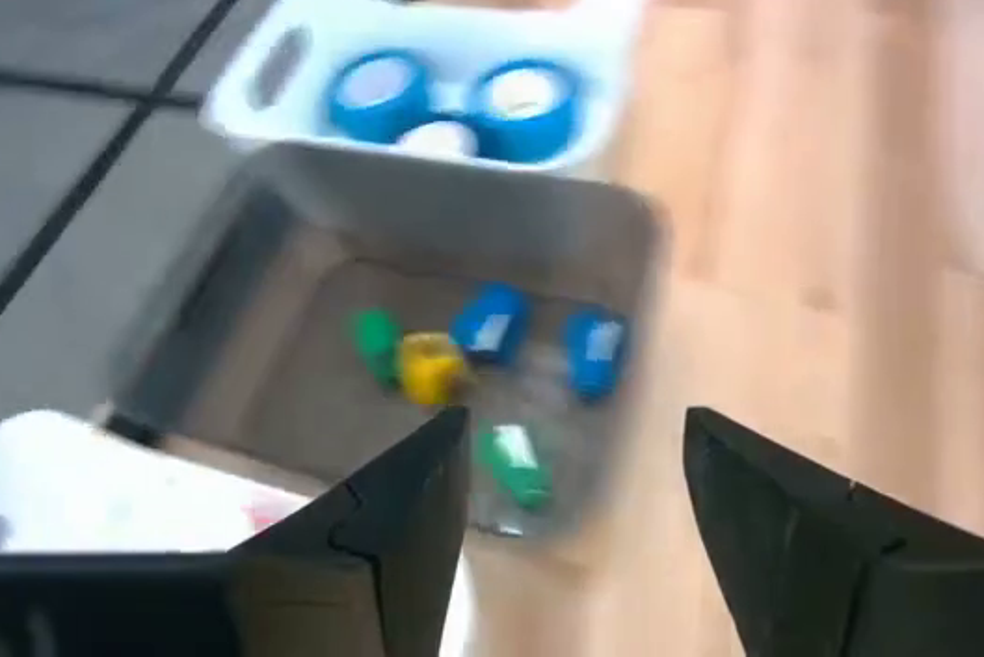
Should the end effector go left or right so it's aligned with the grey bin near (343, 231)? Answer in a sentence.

In this image, the grey bin near (343, 231) sits on the gripper's left.

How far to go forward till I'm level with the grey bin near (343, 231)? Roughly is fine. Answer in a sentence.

The forward distance from the fingertips along the gripper's pointing direction to the grey bin near (343, 231) is 9 in.

